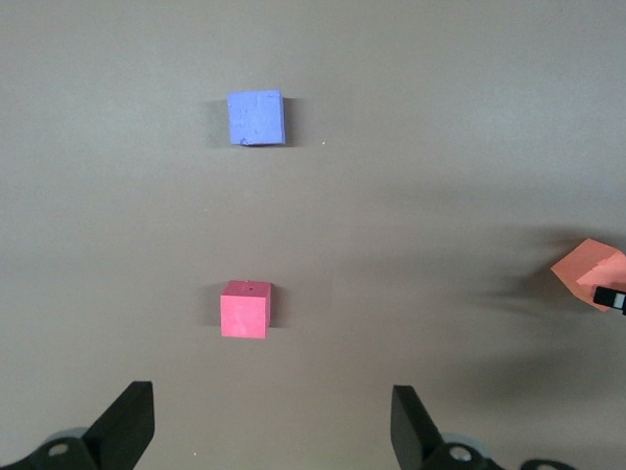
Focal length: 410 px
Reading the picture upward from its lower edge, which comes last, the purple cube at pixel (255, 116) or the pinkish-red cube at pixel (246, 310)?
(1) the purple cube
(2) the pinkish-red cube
(1)
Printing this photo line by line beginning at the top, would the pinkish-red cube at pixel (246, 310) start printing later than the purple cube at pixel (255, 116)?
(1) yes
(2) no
(1)
